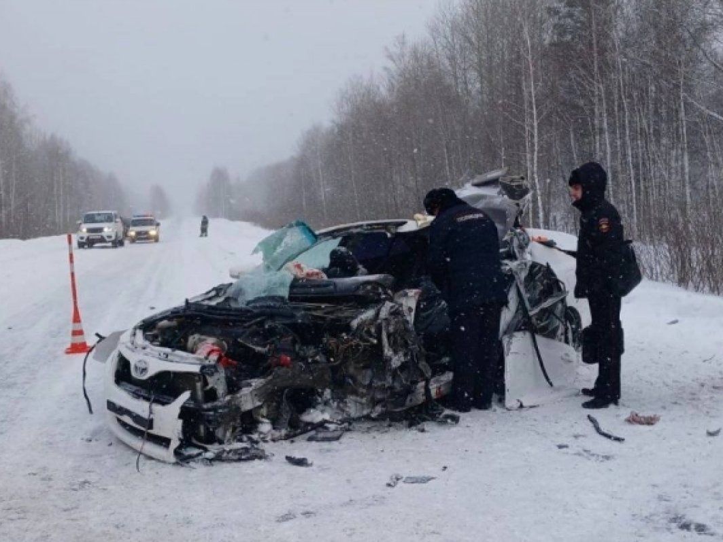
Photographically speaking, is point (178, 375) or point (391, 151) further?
point (391, 151)

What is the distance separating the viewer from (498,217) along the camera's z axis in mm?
5822

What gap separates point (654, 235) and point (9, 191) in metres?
54.3

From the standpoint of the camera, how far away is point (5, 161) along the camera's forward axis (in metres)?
51.9

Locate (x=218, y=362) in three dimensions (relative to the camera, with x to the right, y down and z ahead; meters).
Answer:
(-0.90, 0.58, 4.00)

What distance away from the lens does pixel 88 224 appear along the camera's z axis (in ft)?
92.4

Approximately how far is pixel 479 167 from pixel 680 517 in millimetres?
28719

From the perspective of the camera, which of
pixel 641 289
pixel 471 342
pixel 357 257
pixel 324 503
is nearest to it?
pixel 324 503

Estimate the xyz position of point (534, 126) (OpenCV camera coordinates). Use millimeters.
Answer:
(6350, -5324, 23074)

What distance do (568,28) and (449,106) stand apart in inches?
325

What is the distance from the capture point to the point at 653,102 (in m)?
27.2

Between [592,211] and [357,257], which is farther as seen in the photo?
[357,257]

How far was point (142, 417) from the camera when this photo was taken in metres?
3.99

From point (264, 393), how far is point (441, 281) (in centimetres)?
176

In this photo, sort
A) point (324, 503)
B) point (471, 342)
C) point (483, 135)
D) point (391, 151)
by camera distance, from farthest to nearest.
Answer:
point (391, 151)
point (483, 135)
point (471, 342)
point (324, 503)

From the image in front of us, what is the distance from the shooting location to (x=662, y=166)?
988 inches

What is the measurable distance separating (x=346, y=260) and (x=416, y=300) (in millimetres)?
1311

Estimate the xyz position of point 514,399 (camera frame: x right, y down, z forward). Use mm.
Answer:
(1216, 1021, 4991)

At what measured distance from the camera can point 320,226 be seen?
4814 cm

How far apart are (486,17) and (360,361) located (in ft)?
97.2

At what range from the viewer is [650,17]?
22.5 meters

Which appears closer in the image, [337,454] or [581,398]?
[337,454]

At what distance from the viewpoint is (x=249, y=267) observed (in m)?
6.91
